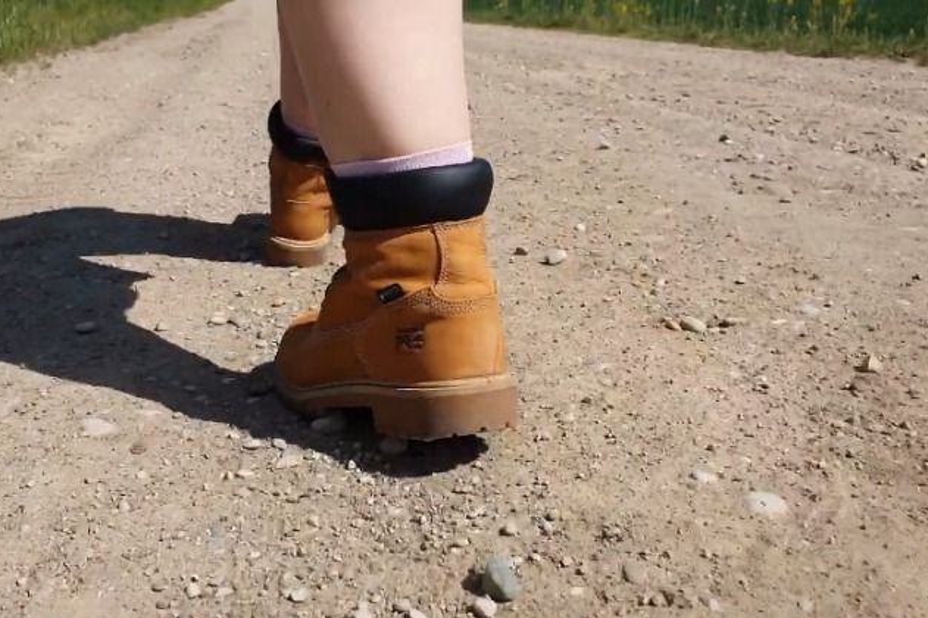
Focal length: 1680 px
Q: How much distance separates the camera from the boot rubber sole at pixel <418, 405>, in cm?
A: 104.1 cm.
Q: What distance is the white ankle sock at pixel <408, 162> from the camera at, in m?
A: 1.029 m.
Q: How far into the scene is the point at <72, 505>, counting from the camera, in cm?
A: 101.8 cm.
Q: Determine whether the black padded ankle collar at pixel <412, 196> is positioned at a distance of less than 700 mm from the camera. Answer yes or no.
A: No.
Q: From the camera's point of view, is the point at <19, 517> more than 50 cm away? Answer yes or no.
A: Yes.
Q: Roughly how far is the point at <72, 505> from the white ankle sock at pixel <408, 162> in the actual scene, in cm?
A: 29.1 cm.
